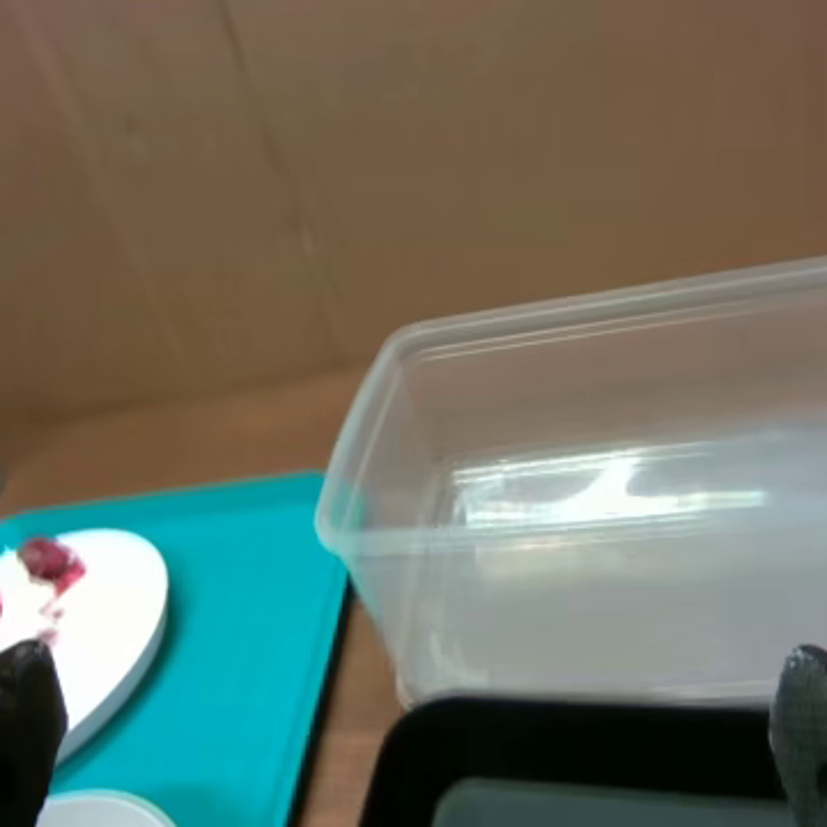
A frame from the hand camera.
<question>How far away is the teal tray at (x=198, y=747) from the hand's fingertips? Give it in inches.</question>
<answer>11.2 inches</answer>
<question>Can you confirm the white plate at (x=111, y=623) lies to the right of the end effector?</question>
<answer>no</answer>
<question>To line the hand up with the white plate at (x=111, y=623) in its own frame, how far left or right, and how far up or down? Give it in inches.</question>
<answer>left: 6.6 inches, down: 8.1 inches</answer>
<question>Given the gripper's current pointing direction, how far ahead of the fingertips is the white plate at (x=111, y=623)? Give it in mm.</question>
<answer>250 millimeters</answer>
